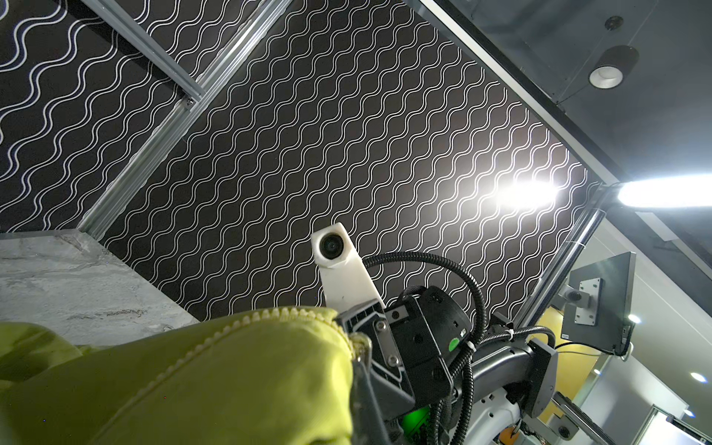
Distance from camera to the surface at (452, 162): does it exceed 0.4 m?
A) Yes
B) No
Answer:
A
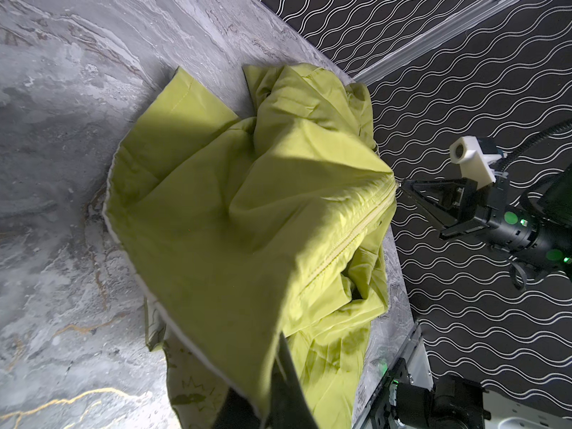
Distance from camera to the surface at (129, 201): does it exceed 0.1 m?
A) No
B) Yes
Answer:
B
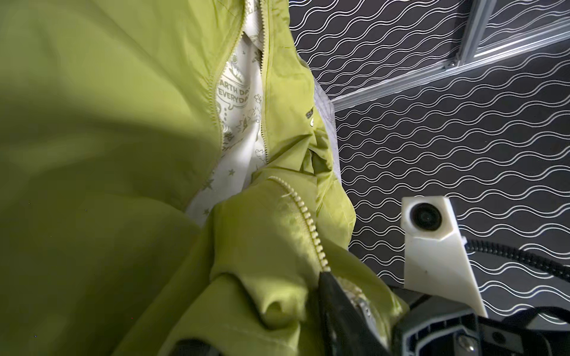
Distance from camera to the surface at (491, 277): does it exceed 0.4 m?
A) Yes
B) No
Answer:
A
